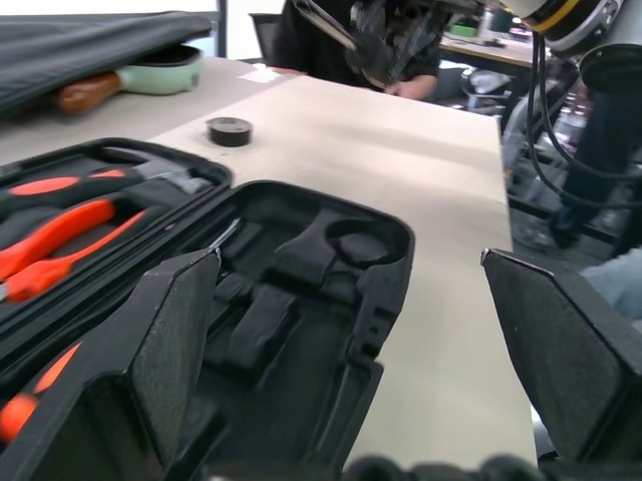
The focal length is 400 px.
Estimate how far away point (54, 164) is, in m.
0.299
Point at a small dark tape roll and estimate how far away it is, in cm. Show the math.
Pixel: (226, 130)
Edges: (209, 132), (251, 132)
Span in the image = 251 - 209 = 42 px
True span ≈ 4.7 cm
Distance = focal length × true span / span in the image = 400 × 4.7 / 42 = 44.8 cm
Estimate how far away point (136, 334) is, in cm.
6.3
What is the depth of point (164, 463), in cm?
6.8
